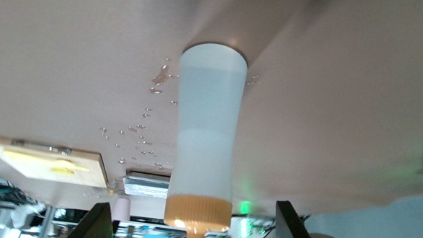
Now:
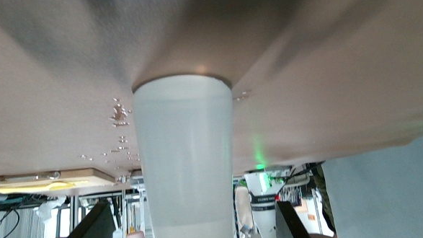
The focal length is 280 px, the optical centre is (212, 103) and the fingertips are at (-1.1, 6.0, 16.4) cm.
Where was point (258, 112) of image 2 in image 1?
[259, 108]
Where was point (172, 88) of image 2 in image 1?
[211, 55]
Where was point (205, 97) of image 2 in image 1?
[230, 69]
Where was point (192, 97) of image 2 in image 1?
[222, 67]
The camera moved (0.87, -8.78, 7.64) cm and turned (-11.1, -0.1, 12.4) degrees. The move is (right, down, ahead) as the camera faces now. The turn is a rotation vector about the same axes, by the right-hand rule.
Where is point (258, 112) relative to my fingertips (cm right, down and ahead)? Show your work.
In image 1: (259, 108)
Lens distortion: small
Without the rotation = (259, 108) rotated by (11.1, 0.1, -12.4) degrees = (254, 43)
Parallax in y = 43 − 112 = -69 px
Pixels from centre = 43 − 103 = -60 px
Depth = (focal length × move down − pixels from centre × move ahead) ÷ parallax = (280 × (-8.78) − (-60) × 7.64) ÷ (-69) = (-2458.4 − (-458.4)) ÷ (-69) = -2000 ÷ (-69) = 29.0 cm
Right of the camera = (x − centre x) × depth ÷ focal length = (258 − 212) × 29.0 ÷ 280 = 4.8 cm
Down from the camera = (y − centre y) × depth ÷ focal length = (112 − 103) × 29.0 ÷ 280 = 0.9 cm
Offset = (right, down, depth) − fingertips = (4.8, 0.9, 29.0) − (-1.1, 6.0, 16.4) = (5.9, -5.1, 12.6) cm
If I closed now, would that point be between the fingertips? no
